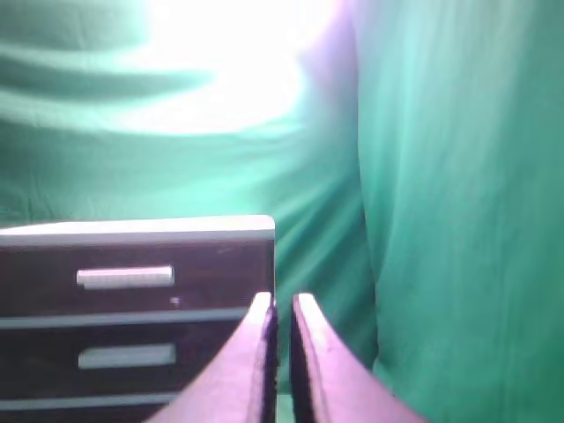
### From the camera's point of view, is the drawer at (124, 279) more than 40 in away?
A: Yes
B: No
B

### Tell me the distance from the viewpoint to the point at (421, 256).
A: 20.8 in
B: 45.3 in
A

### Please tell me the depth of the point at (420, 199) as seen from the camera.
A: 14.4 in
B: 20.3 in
B

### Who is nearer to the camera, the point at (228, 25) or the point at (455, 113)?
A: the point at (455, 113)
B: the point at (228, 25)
A

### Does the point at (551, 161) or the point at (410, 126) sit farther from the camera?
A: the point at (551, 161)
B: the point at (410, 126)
B

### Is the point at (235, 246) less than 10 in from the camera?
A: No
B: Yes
A

